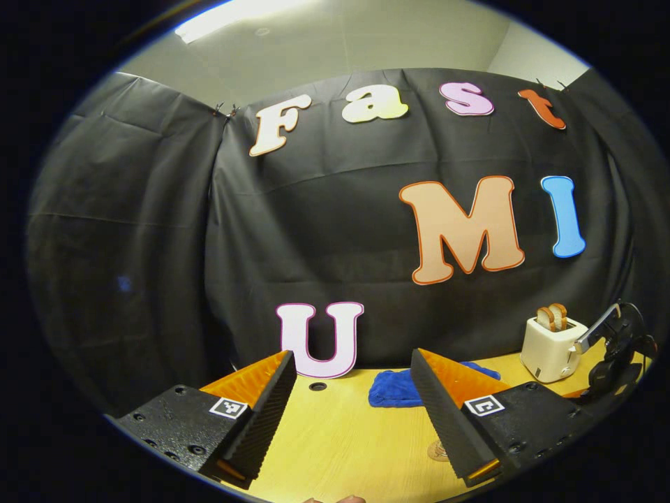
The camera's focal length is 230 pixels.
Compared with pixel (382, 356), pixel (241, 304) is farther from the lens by 136 mm.
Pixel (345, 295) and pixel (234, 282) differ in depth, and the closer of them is pixel (345, 295).
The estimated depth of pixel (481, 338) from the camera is 514 mm.
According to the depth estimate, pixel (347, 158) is 637 mm from the camera.
